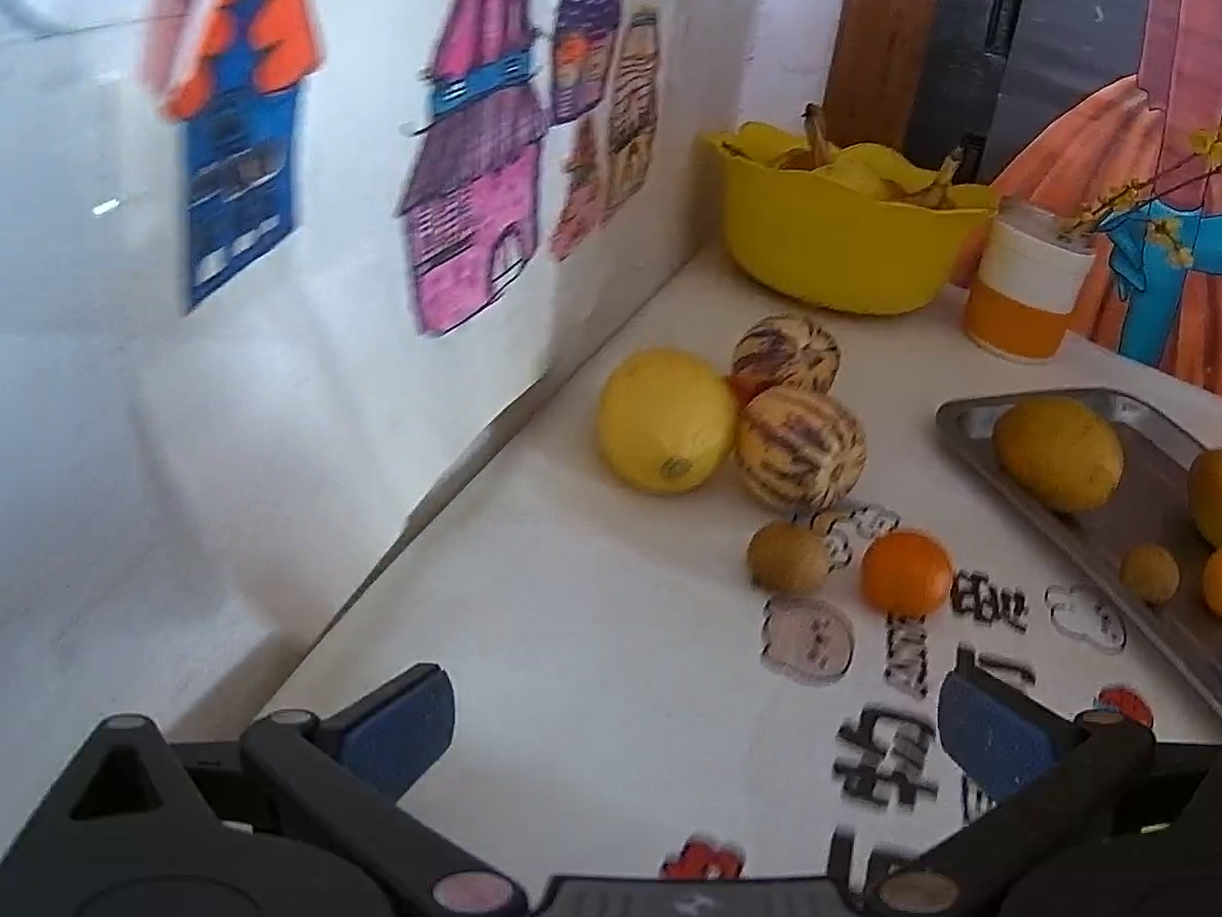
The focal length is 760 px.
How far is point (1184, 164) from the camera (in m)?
0.697
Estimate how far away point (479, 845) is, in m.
0.162
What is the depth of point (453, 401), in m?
0.233
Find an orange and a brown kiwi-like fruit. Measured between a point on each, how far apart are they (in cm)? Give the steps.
Orange: at (906, 569), depth: about 26.0 cm
Brown kiwi-like fruit: at (790, 559), depth: about 25.9 cm
Difference in the image plane: about 4.2 cm
Depth difference = 26.0 - 25.9 = 0.1 cm
Straight-line distance = sqrt(difference in the image plane^2 + depth difference^2) = sqrt(4.2^2 + 0.1^2) = 4.2 cm
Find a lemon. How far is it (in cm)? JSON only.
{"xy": [665, 421], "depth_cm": 28.1}
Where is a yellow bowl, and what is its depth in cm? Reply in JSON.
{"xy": [834, 239], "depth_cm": 45.2}
